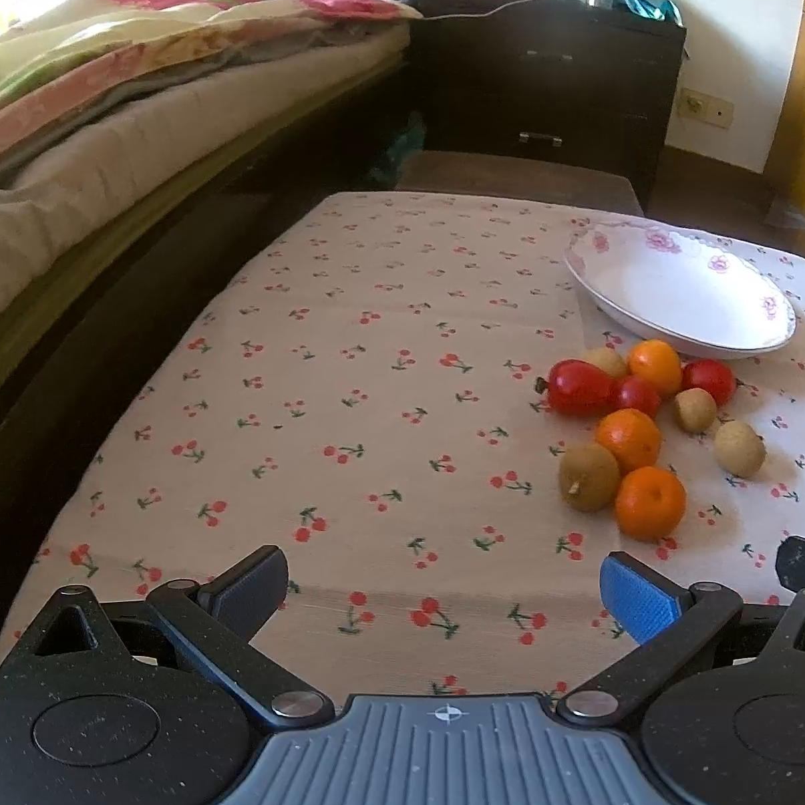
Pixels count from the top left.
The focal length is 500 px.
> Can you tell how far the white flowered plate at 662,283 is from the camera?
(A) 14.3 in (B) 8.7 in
(A)
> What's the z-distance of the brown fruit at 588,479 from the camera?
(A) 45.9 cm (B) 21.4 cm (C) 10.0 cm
(B)
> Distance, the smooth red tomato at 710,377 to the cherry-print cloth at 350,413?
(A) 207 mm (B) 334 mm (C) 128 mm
(A)
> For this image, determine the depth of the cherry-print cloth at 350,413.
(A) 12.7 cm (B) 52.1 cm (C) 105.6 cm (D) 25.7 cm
(D)
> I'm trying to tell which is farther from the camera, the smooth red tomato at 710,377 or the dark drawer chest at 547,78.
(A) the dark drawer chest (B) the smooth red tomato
(A)
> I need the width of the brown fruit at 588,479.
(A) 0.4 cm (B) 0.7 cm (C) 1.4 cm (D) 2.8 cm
(D)
